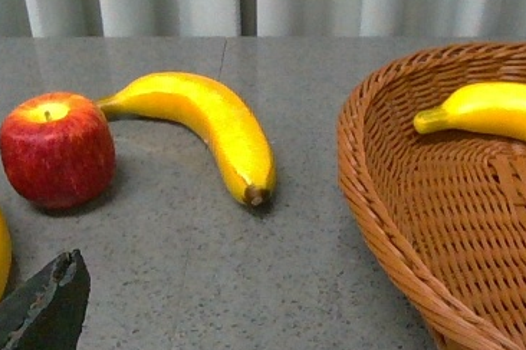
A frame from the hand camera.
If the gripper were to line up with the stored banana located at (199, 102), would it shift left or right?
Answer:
Left.
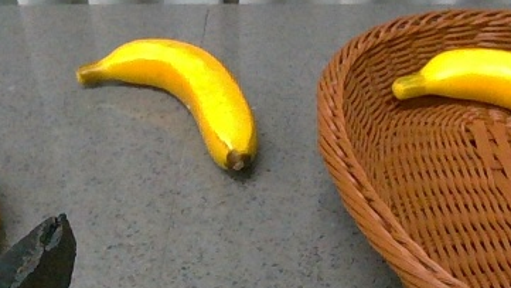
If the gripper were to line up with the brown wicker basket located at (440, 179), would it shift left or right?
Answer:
Right.
